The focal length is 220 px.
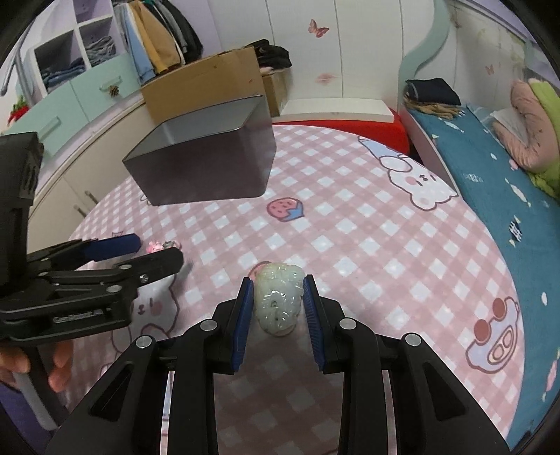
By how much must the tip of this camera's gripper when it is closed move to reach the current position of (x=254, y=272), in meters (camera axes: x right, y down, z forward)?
(-0.016, -0.009, 0.018)

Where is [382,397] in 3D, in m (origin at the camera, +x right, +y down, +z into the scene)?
(0.029, 0.046, 0.042)

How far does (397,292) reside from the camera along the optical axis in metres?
0.117

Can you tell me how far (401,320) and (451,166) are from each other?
2.667ft

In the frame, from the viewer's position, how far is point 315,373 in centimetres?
9.9

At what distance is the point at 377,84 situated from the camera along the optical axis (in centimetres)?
103.5

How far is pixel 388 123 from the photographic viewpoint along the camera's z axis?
3.124 ft

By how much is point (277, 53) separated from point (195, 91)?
56.9 centimetres

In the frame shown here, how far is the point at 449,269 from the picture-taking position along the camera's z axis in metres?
0.115

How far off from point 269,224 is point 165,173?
0.371 feet

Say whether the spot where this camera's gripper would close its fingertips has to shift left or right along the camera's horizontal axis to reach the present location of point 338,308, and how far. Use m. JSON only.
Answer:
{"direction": "right", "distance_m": 0.026}

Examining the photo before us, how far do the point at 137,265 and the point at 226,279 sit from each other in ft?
0.206

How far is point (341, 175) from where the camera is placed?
19.3 cm

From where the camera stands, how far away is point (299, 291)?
0.123 metres

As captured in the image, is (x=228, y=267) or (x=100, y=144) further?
(x=100, y=144)

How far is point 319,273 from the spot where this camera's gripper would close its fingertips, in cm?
3.0

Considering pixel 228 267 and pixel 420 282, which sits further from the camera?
pixel 228 267

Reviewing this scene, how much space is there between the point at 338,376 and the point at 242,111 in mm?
255

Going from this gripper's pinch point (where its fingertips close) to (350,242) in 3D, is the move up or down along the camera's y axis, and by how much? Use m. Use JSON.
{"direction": "up", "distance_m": 0.030}

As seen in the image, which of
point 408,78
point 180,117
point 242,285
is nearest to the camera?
point 242,285

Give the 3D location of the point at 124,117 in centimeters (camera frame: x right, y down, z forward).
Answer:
(-64.1, -48.7, 64.8)

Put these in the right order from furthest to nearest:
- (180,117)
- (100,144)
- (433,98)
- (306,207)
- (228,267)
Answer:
1. (433,98)
2. (100,144)
3. (180,117)
4. (306,207)
5. (228,267)

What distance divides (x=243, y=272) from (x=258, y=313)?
0.038m

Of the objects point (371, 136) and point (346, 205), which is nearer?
point (346, 205)

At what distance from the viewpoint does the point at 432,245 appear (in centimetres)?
12.9

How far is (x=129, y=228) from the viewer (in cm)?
21.0

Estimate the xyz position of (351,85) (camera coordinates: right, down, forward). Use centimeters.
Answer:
(48.4, -95.0, 109.5)
